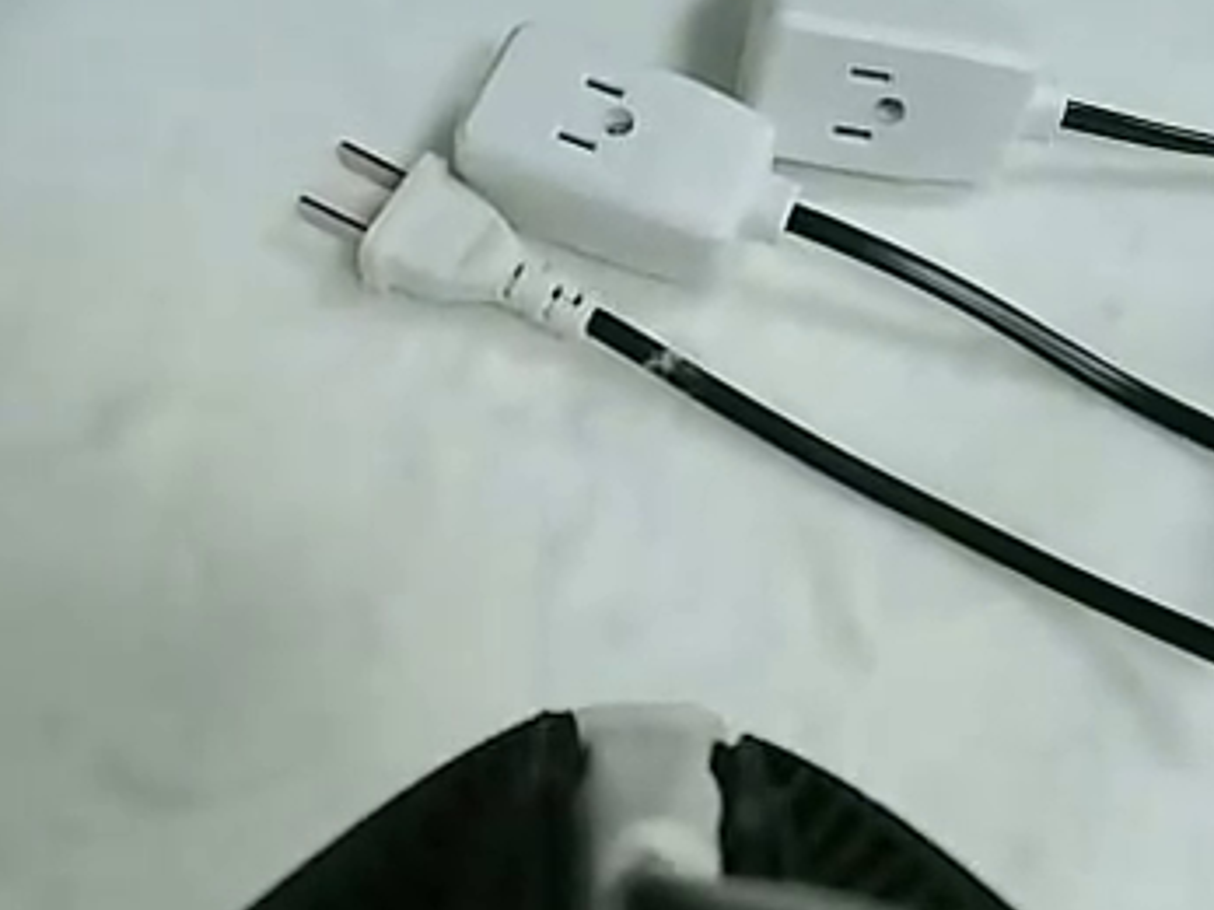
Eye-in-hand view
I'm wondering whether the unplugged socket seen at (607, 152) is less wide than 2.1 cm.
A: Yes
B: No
B
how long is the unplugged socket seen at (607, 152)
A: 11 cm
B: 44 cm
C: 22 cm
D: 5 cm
D
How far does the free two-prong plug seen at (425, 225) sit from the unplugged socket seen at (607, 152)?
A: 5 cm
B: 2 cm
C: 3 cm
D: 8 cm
C
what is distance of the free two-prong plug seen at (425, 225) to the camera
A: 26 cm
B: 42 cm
A
